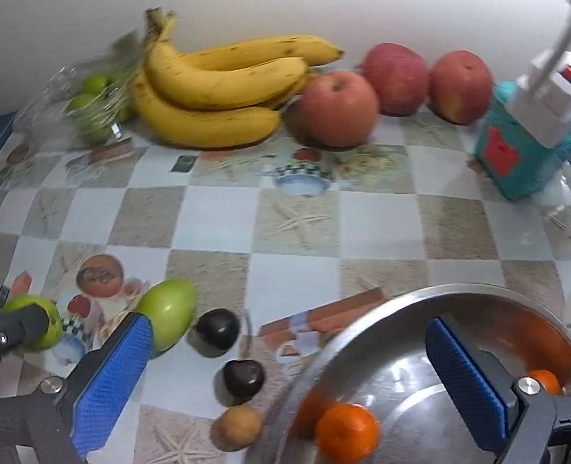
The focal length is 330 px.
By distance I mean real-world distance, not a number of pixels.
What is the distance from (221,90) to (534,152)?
0.904 feet

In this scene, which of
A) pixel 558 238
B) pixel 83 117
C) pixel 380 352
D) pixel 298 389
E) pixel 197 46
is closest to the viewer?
pixel 298 389

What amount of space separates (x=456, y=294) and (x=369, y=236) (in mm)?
84

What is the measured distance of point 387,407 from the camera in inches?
7.25

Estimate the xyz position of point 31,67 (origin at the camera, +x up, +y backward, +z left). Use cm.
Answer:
(27.1, -37.4, 42.7)

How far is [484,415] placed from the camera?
66 mm

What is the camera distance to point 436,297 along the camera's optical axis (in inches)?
7.38

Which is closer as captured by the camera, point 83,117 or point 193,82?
point 193,82

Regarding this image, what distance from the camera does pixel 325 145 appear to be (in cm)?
30.5

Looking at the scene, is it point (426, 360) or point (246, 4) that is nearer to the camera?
point (426, 360)

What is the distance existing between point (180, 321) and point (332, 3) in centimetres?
35.3

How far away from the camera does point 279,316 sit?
0.223 metres

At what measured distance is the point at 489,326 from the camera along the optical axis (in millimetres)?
191

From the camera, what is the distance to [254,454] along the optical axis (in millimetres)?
176

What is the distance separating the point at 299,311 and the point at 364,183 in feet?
0.410

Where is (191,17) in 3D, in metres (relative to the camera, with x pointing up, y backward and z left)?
(0.261, -0.327, 0.116)

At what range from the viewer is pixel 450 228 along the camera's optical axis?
0.247 m

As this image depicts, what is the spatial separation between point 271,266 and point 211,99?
0.160 m

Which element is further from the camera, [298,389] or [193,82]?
[193,82]

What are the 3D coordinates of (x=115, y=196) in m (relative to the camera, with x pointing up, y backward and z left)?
(0.034, -0.290, 0.167)

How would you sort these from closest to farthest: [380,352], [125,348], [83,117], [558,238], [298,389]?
[125,348]
[298,389]
[380,352]
[558,238]
[83,117]

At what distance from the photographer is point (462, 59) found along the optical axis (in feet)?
0.897

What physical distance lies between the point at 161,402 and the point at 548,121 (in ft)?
1.098
